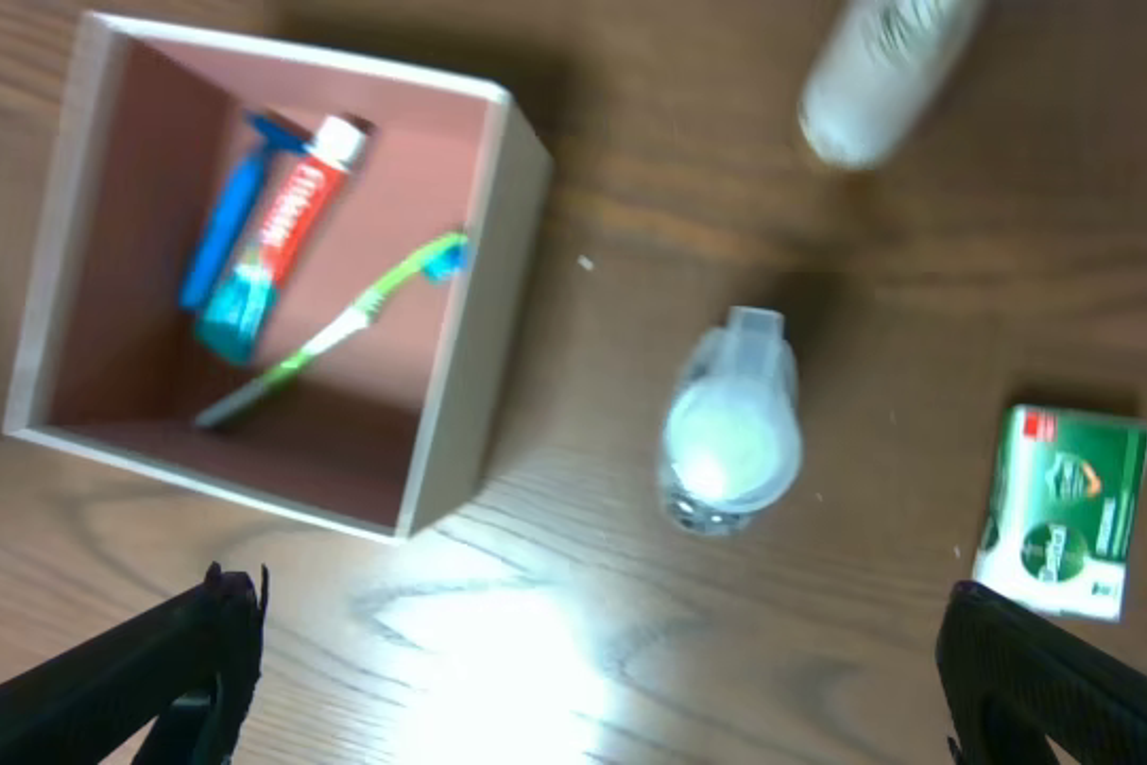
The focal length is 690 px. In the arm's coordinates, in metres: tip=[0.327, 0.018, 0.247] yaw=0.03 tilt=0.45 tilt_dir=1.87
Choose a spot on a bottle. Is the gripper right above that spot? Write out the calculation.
Bottle: pixel (733, 436)
Where the gripper would land: (666, 451)
Error right in the image ≈ 0.025 m
Error up in the image ≈ 0.021 m
Image right, in the arm's axes = (cos(yaw), sin(yaw)) = (cos(0.03), sin(0.03)) = (1.000, 0.030)
Image up, in the arm's axes = (-sin(yaw), cos(yaw)) = (-0.030, 1.000)
Move = error right × image right + error up × image up = 0.025 × (1.000, 0.030) + 0.021 × (-0.030, 1.000) = (0.024, 0.022) m
Goal = tip + move = (0.327, 0.018) + (0.024, 0.022) = (0.351, 0.040) m
Length of the move = √(0.024² + 0.022²) = 0.033 m
Lined up (within 0.02 m)? 0.033 ≥ 0.02, so no
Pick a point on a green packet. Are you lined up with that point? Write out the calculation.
Green packet: pixel (1073, 453)
Where the gripper would land: (666, 451)
Error right in the image ≈ 0.180 m
Error up in the image ≈ 0.005 m
Image right, in the arm's axes = (cos(yaw), sin(yaw)) = (cos(0.03), sin(0.03)) = (1.000, 0.030)
Image up, in the arm's axes = (-sin(yaw), cos(yaw)) = (-0.030, 1.000)
Move = error right × image right + error up × image up = 0.180 × (1.000, 0.030) + 0.005 × (-0.030, 1.000) = (0.180, 0.010) m
Goal = tip + move = (0.327, 0.018) + (0.180, 0.010) = (0.507, 0.028) m
Length of the move = √(0.180² + 0.010²) = 0.180 m
Lined up (within 0.02 m)? 0.180 ≥ 0.02, so no
